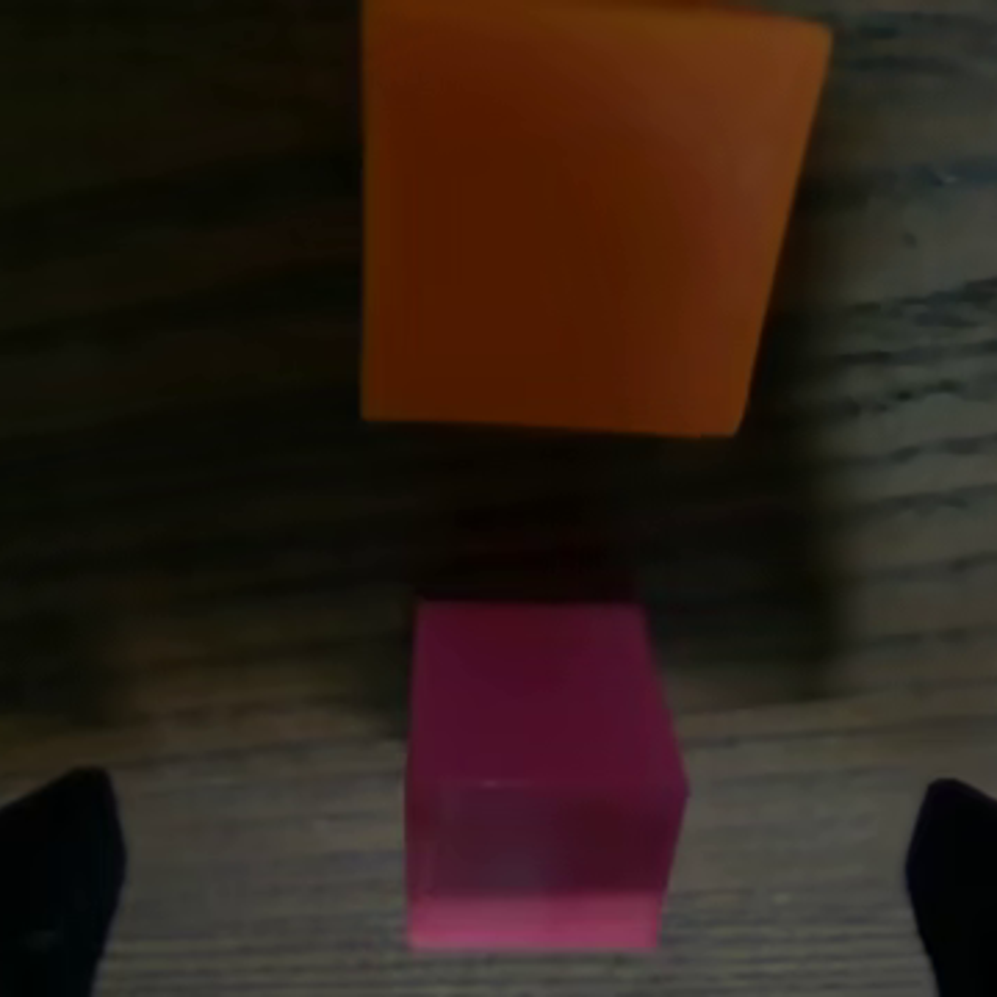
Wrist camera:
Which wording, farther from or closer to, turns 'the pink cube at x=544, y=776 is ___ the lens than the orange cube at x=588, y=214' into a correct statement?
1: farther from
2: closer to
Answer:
1: farther from
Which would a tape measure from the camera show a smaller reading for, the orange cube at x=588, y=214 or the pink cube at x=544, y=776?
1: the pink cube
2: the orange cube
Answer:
2: the orange cube
